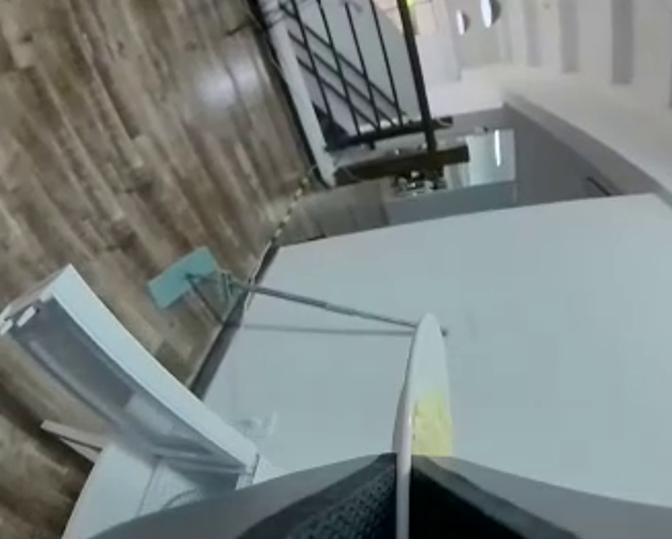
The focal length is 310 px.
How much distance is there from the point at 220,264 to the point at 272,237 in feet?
1.62

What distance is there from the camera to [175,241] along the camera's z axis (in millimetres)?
1211

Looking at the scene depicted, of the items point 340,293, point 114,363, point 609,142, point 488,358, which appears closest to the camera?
point 114,363

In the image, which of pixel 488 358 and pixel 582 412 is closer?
pixel 582 412

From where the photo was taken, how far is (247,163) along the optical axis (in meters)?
1.76

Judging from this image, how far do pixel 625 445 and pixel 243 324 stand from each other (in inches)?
52.43

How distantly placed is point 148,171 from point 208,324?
638 mm

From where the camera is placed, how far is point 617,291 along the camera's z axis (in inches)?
29.16

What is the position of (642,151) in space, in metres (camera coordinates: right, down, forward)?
(1.809, -0.805, 1.299)

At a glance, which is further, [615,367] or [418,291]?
[418,291]

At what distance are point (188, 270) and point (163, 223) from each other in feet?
0.68

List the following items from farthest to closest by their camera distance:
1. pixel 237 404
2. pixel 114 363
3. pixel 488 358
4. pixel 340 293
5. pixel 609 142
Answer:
pixel 609 142
pixel 340 293
pixel 237 404
pixel 488 358
pixel 114 363

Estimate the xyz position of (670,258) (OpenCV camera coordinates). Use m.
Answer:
(1.198, -0.082, 0.737)

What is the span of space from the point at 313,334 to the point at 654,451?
104.7 cm

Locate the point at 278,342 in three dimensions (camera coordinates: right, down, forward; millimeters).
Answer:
(-212, 260, 1114)

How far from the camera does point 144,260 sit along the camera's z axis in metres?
1.06

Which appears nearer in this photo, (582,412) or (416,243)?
(582,412)

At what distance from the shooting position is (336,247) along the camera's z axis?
59.05 inches

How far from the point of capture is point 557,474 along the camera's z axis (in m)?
0.46

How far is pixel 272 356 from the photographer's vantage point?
1068 mm

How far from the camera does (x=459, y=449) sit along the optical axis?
598mm

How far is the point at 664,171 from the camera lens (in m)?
1.06

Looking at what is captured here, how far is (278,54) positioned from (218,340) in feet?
6.77
